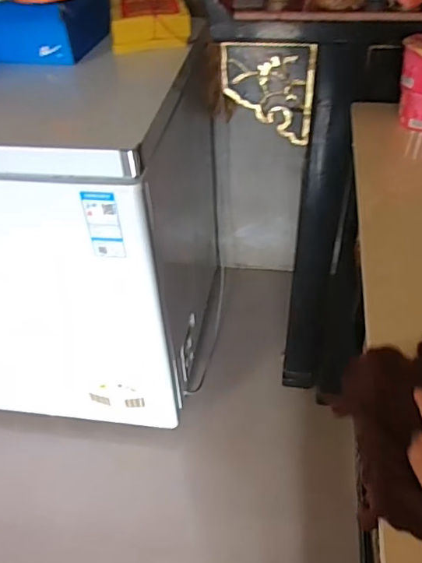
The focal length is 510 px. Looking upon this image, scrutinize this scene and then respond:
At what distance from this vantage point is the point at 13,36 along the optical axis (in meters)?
1.18

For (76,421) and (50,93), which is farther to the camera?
(76,421)

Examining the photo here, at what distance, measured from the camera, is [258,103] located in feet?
3.46

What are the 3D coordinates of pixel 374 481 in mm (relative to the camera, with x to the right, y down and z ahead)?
(142, 175, 434)

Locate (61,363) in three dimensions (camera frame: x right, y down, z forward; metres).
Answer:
(-0.409, 0.224, 1.380)

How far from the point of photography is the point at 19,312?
1335 mm

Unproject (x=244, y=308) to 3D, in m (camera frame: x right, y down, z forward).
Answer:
(0.123, 0.100, 1.846)

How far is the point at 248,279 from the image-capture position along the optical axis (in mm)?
1975

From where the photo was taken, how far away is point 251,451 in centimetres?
147.5

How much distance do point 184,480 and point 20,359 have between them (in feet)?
1.94

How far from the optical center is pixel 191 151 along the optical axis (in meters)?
1.62

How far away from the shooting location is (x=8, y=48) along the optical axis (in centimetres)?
118.9

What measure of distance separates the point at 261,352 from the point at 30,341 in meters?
0.70

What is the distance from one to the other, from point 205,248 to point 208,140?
35.4 centimetres

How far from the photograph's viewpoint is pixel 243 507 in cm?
142.4

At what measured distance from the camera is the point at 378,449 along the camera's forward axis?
45.0 centimetres

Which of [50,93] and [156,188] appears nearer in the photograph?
[50,93]

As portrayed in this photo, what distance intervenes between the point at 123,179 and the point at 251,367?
0.87 metres

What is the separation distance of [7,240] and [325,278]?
0.81 metres

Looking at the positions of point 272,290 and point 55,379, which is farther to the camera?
point 272,290

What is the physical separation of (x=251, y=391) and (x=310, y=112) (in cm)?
84.4

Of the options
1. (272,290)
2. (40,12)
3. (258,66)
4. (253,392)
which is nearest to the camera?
(258,66)

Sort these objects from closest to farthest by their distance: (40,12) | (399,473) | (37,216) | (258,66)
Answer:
1. (399,473)
2. (258,66)
3. (40,12)
4. (37,216)
